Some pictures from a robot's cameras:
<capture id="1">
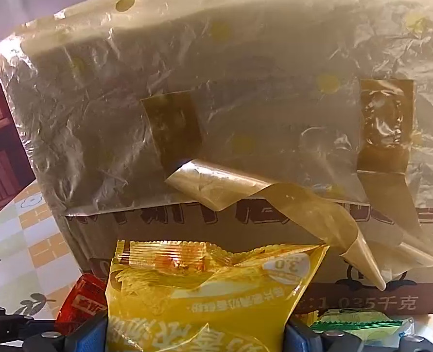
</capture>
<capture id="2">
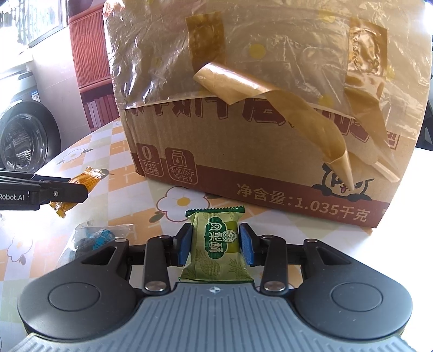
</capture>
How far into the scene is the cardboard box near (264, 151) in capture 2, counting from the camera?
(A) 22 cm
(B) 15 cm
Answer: B
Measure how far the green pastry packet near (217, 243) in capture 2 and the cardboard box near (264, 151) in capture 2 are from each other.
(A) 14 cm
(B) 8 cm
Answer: B
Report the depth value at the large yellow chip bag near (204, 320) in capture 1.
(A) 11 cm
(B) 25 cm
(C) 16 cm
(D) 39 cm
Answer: A
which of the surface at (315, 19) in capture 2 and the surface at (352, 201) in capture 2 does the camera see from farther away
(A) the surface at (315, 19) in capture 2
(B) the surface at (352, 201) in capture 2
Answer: B
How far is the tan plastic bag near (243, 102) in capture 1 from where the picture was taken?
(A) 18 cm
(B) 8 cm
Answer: A
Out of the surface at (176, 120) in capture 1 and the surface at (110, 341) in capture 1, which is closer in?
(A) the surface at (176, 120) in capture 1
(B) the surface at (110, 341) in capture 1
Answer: B
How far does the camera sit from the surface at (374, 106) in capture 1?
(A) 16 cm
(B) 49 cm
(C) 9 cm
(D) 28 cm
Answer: A
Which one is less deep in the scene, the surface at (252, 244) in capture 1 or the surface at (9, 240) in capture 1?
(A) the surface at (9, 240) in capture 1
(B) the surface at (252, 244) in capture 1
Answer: B
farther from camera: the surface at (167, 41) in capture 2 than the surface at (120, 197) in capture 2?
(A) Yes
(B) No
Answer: B
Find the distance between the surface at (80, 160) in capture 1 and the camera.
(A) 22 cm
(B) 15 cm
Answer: A
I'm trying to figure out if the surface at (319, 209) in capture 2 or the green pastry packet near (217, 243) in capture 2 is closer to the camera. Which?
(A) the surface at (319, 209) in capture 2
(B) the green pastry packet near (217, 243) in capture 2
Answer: B
